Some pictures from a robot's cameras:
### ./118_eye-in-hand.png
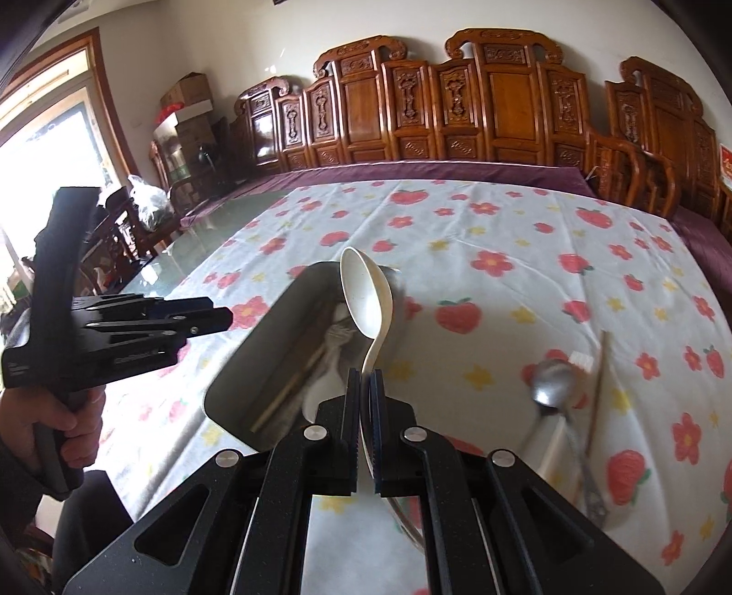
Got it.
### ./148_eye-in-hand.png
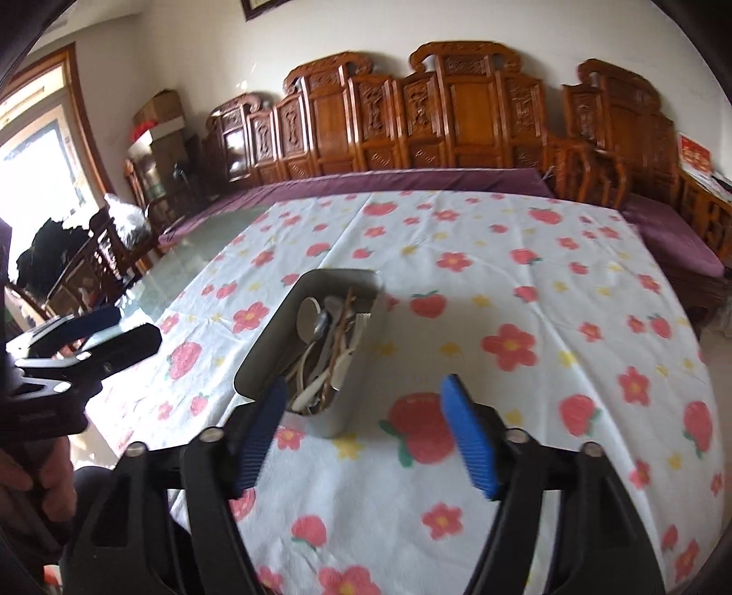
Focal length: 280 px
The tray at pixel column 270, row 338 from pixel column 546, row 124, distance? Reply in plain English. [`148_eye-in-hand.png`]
The real-world distance between the tray at pixel column 270, row 338 and pixel column 546, row 124 is approximately 1.359 m.
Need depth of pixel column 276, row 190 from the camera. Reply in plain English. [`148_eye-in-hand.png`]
The distance between the lens and pixel column 276, row 190 is 1.371 m.
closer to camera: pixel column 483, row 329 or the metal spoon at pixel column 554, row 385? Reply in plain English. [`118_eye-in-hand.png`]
For pixel column 483, row 329 versus the metal spoon at pixel column 554, row 385, closer to the camera is the metal spoon at pixel column 554, row 385.
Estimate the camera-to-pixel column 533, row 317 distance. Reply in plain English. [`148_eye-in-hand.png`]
Pixel column 533, row 317 has a depth from the camera of 0.320 m.
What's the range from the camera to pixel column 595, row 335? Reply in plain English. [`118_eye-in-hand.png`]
Pixel column 595, row 335 has a depth from the camera of 0.223 m.
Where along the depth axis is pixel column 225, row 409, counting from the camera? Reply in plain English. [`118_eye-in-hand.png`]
Relative to the camera, pixel column 225, row 409 sits at a depth of 0.227 m.
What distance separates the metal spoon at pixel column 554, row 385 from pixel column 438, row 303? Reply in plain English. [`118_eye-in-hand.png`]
The segment joining the metal spoon at pixel column 554, row 385 and pixel column 438, row 303 has a length of 0.158 m.
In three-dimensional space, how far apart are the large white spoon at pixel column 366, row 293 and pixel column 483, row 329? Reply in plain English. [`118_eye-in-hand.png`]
The large white spoon at pixel column 366, row 293 and pixel column 483, row 329 sit about 0.159 m from each other.
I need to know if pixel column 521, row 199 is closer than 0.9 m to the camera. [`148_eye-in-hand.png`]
Yes
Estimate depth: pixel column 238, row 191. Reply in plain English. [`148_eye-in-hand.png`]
Pixel column 238, row 191 is at a depth of 1.613 m.
